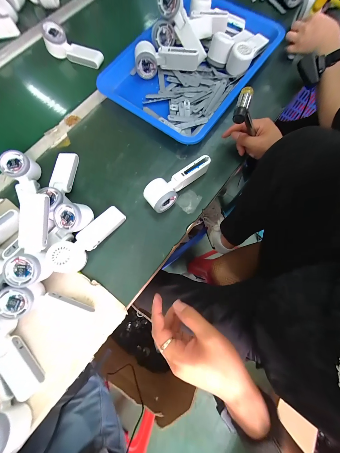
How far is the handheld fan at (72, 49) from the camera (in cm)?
46.0
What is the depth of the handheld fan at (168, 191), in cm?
37.3
